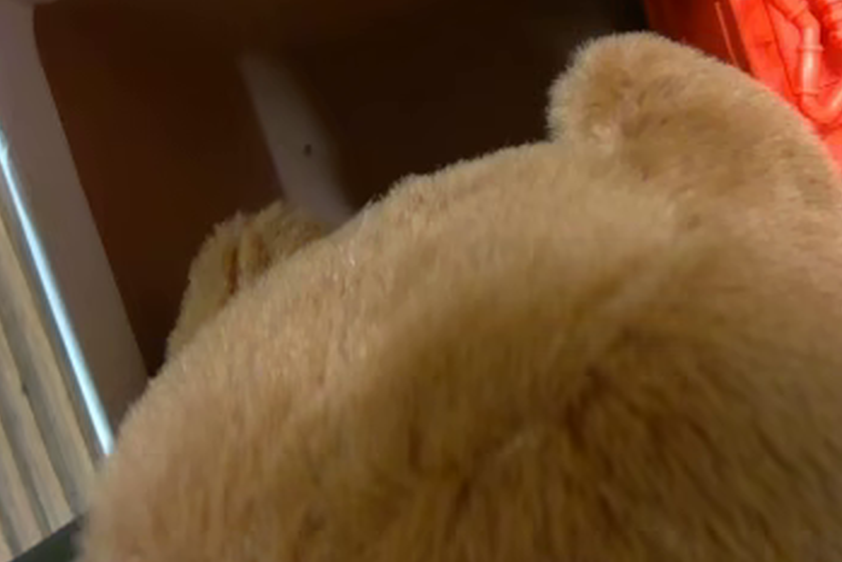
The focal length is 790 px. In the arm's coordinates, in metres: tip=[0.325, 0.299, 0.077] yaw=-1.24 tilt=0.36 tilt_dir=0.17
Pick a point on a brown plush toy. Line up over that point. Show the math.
Brown plush toy: pixel (529, 406)
Where the gripper would land: (505, 312)
Error right in the image: about -0.001 m
Error up in the image: about 0.022 m, after correcting for the viewing angle (in raw pixels, the point is below the landing spot)
Image right, in the arm's axes = (cos(yaw), sin(yaw)) = (cos(-1.24), sin(-1.24)) = (0.325, -0.946)
Image up, in the arm's axes = (-sin(yaw), cos(yaw)) = (0.946, 0.325)
Move = error right * image right + error up * image up = -0.001 * (0.325, -0.946) + 0.022 * (0.946, 0.325) = (0.020, 0.008) m
New position = tip + move = (0.325, 0.299) + (0.020, 0.008) = (0.345, 0.307) m
Length of the move = sqrt(0.020^2 + 0.008^2) = 0.022 m
Lined up before the move (within 0.02 m)? 0.022 >= 0.02, so no
